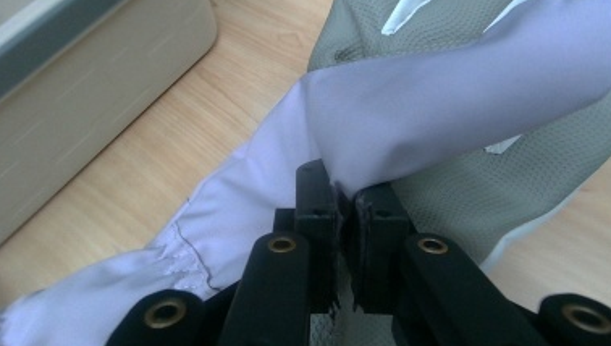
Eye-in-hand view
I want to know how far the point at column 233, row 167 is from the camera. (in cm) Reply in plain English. Its depth is about 20 cm.
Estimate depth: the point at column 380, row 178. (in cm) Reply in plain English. Depth: 9 cm.
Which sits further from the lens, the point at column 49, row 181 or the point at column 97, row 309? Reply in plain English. The point at column 49, row 181 is further.
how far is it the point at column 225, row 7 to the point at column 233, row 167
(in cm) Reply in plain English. Around 14 cm.
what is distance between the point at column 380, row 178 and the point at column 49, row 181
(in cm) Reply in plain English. Just about 21 cm.
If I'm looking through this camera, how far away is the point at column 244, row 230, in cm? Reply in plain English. The camera is 19 cm from the point at column 244, row 230.
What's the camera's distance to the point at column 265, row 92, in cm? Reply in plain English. 23 cm from the camera.
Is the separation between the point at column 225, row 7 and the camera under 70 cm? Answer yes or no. Yes
